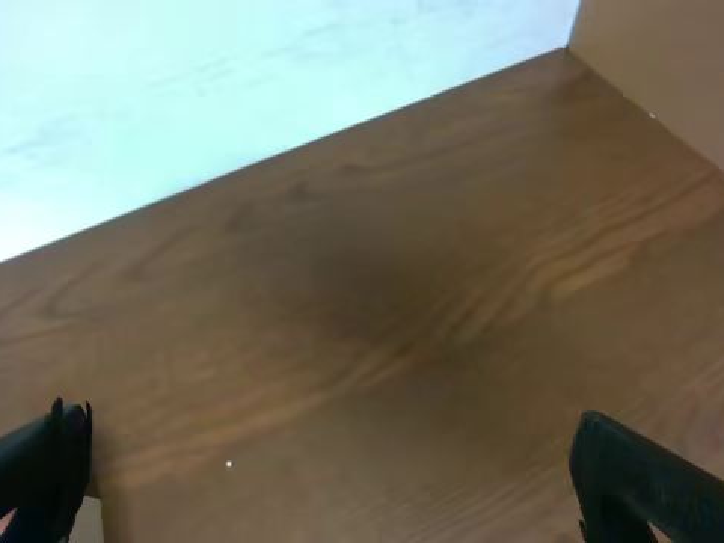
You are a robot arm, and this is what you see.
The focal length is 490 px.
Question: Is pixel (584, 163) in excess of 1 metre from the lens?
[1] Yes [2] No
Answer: [2] No

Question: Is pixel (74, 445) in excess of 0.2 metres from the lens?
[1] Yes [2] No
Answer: [2] No

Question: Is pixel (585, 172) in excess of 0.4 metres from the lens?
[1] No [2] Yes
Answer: [2] Yes

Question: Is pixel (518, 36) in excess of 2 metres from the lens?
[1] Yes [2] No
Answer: [2] No

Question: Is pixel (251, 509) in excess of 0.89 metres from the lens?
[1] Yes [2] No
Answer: [2] No

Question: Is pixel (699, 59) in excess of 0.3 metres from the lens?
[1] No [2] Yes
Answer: [2] Yes

